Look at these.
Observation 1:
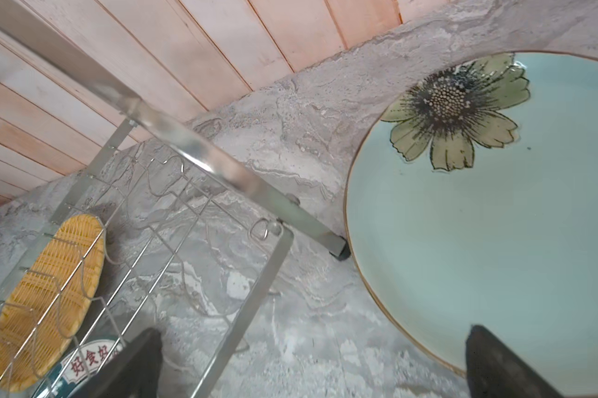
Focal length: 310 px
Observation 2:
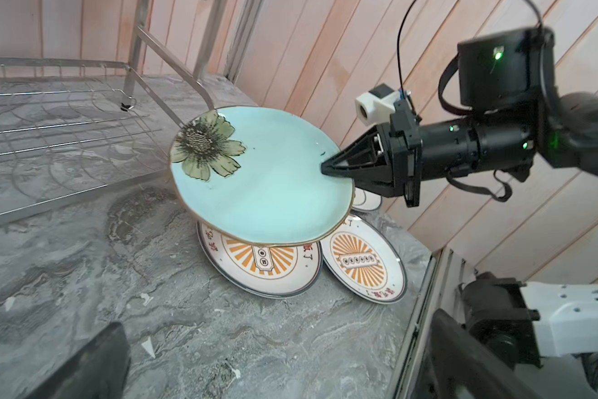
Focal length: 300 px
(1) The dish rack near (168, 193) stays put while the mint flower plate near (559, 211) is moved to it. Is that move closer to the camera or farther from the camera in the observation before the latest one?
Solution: farther
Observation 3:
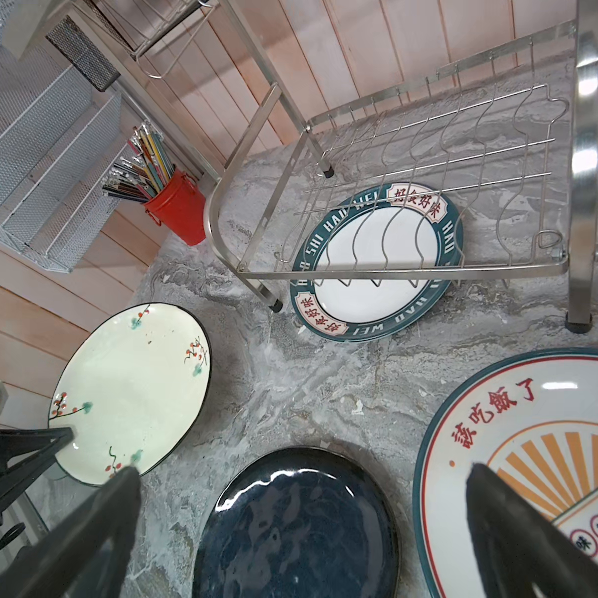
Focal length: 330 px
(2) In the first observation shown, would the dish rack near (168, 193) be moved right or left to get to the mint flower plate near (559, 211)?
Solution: right
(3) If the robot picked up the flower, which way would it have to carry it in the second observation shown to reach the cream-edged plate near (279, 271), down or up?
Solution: down
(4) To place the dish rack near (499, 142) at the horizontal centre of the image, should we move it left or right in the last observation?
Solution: left
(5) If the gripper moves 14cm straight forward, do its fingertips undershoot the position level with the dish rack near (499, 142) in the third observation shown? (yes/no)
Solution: yes
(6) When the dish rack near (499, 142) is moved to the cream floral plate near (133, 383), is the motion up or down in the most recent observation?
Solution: down
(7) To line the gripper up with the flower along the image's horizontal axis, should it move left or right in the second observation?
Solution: left
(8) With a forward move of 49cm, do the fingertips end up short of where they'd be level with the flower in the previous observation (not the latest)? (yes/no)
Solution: no
